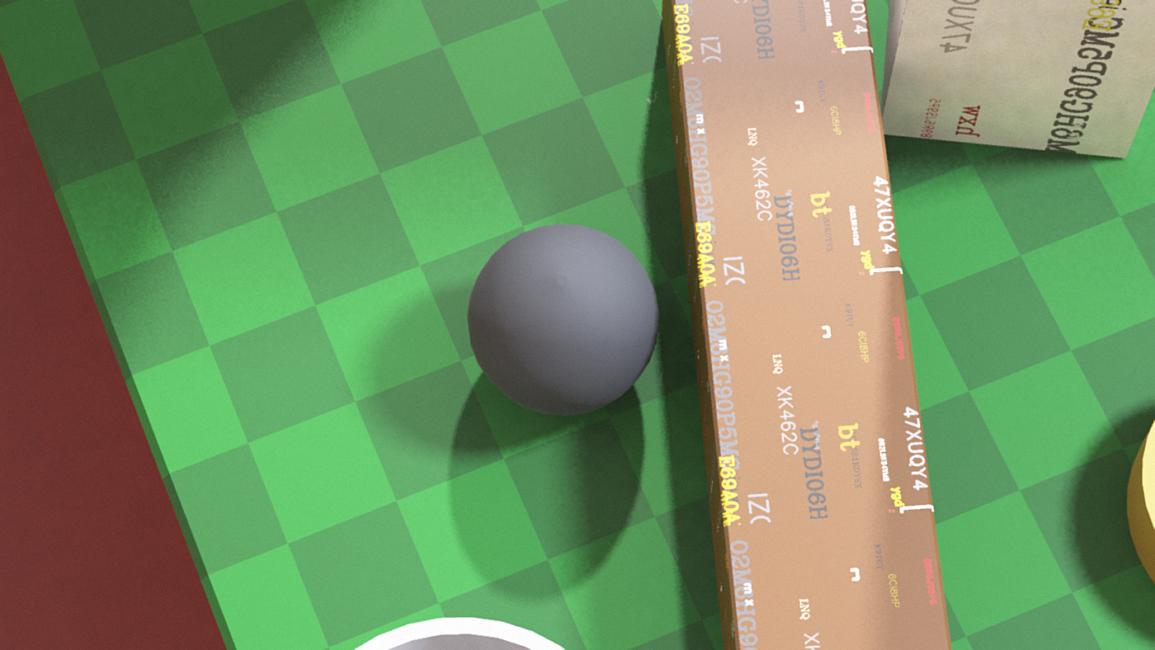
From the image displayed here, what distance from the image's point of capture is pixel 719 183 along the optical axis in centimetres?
59.7

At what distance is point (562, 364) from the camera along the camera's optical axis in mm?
584

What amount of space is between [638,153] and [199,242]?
0.348ft

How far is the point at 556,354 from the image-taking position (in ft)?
1.914

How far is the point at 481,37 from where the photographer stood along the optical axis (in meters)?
0.656

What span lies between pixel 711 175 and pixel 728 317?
35 millimetres

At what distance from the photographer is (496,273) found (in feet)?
1.940

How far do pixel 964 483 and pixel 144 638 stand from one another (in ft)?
2.604

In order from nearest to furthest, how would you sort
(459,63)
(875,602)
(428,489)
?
(875,602) → (428,489) → (459,63)

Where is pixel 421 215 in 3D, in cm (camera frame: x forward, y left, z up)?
(63.7, 3.7, 2.6)

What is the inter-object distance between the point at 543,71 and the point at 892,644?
17.6 centimetres

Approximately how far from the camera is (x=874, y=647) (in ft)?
1.822

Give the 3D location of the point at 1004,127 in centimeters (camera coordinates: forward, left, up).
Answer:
(63.4, -10.0, 4.6)

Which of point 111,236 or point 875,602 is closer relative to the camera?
point 875,602

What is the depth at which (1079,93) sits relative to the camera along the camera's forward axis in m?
0.615

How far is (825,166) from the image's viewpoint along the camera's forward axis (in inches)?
23.58

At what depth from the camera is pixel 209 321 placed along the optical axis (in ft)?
2.057

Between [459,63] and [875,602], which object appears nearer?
[875,602]

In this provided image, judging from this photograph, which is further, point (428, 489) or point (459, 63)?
point (459, 63)

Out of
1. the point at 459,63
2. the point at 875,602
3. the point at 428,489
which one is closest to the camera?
the point at 875,602

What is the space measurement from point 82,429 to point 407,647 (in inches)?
35.88

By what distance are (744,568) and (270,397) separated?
12.5 cm

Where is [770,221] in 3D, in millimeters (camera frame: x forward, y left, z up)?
(594, -43, 23)
